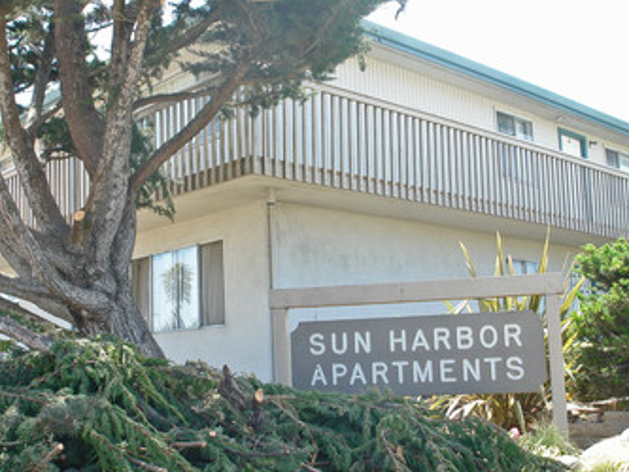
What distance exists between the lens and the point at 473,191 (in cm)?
1295

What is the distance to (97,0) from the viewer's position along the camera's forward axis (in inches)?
313

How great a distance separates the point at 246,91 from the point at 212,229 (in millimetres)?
3202

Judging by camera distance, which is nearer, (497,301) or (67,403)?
(67,403)

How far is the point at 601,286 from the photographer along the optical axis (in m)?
9.90

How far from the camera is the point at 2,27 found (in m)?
7.54

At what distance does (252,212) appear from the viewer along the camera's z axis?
1154cm

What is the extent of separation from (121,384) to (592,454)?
3.93m

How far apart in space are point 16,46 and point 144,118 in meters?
2.14

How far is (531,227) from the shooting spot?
1468cm

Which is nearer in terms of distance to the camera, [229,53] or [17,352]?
[17,352]

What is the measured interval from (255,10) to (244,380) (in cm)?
349

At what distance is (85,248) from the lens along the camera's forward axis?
7563mm

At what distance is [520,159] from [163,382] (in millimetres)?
10304

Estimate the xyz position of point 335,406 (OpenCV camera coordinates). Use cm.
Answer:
(13, 106, 535)

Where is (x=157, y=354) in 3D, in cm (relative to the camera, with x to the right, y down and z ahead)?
(-131, 99, 723)

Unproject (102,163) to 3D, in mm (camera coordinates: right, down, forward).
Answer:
(-1790, -614, 7350)

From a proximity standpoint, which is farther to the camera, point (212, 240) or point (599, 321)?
point (212, 240)

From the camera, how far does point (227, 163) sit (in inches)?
406

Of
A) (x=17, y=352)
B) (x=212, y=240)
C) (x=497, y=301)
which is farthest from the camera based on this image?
(x=212, y=240)

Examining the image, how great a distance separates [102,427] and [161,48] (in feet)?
16.6

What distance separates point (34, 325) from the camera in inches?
230

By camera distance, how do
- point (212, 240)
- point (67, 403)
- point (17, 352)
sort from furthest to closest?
point (212, 240) > point (17, 352) > point (67, 403)
